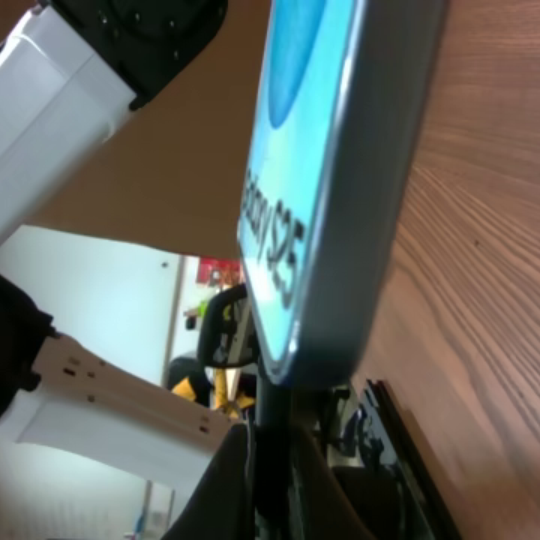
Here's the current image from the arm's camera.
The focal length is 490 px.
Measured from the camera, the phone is 38 mm away.
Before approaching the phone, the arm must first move 7 mm right and 71 mm up.
